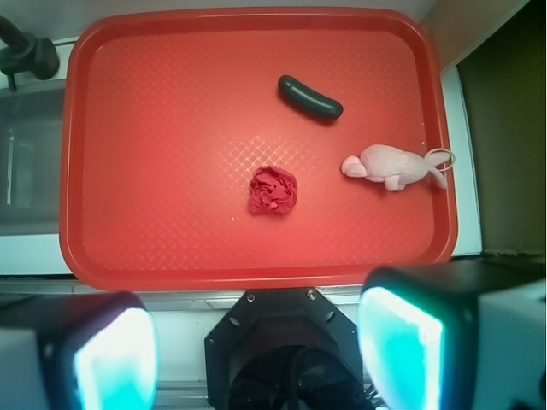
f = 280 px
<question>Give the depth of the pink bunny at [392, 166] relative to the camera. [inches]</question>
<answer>That's 10.6in.</answer>
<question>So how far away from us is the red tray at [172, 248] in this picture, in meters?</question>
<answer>0.294m or so.</answer>
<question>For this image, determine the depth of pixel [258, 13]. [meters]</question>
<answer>Estimated at 0.309m.</answer>
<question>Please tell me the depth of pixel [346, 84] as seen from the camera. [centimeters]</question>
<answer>Maybe 31.2cm.</answer>
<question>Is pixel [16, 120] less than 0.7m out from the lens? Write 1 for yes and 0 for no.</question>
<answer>1</answer>
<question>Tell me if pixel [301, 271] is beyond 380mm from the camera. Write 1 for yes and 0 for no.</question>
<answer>0</answer>
